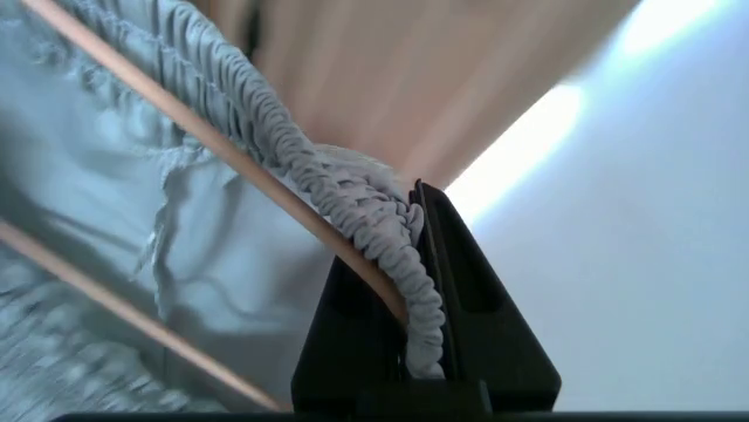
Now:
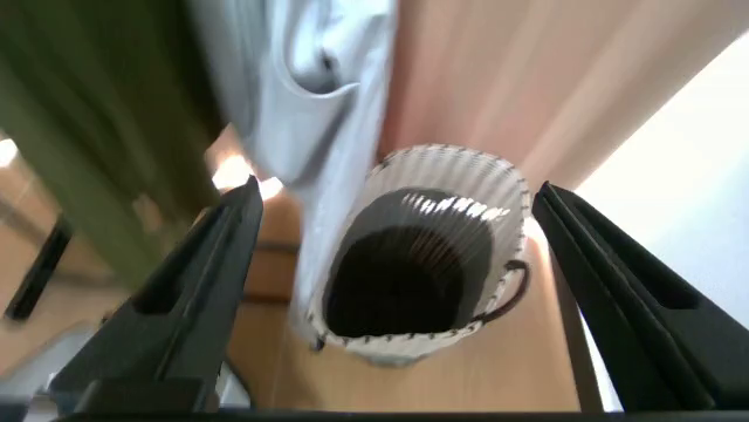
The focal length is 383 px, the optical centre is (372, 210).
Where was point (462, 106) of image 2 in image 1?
[351, 110]
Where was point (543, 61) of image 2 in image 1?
[421, 81]
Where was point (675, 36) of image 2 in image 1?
[520, 78]
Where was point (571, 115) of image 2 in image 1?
[443, 131]
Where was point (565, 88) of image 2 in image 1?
[439, 107]
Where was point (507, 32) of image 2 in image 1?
[391, 50]
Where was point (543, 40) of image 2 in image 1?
[421, 63]
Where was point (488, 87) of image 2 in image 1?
[374, 96]
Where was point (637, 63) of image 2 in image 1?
[493, 95]
